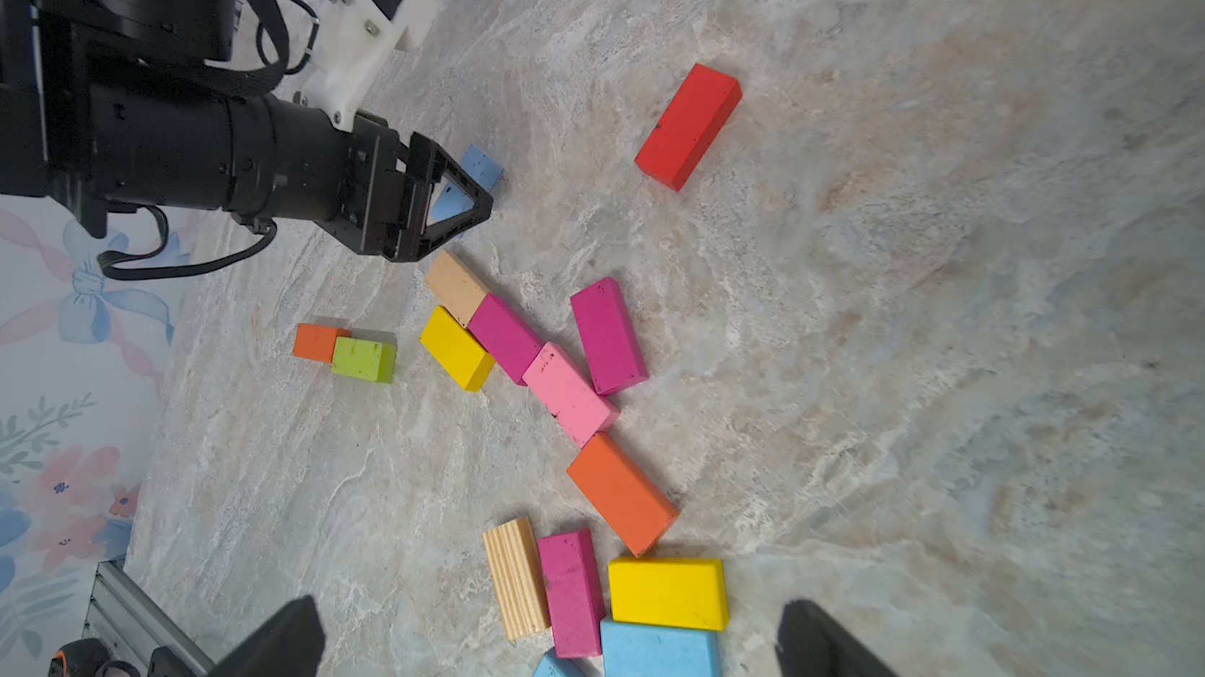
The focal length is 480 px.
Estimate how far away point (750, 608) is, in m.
0.241
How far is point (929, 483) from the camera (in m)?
0.216
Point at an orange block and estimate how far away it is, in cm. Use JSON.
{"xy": [629, 502], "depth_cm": 26.5}
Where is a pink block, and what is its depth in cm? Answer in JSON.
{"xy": [576, 406], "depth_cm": 29.1}
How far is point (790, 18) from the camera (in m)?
0.278
